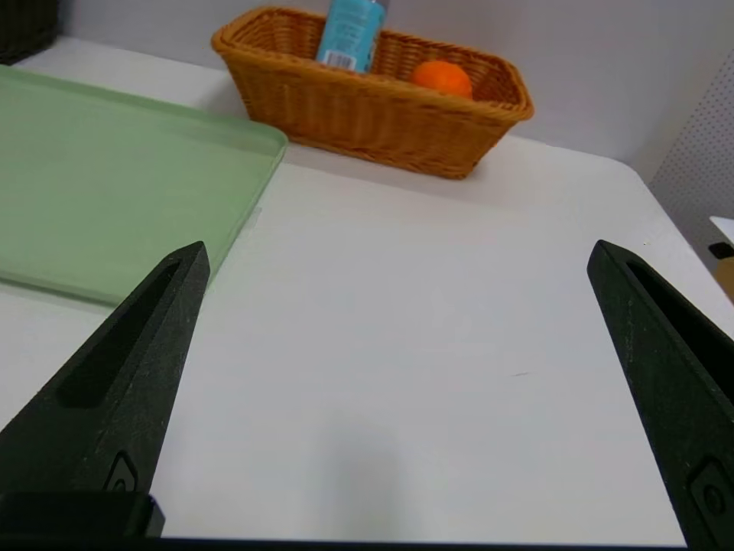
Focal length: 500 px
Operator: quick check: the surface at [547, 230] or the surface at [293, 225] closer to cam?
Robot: the surface at [293, 225]
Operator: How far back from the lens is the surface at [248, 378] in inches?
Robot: 10.3 inches
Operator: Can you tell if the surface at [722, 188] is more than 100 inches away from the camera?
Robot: no
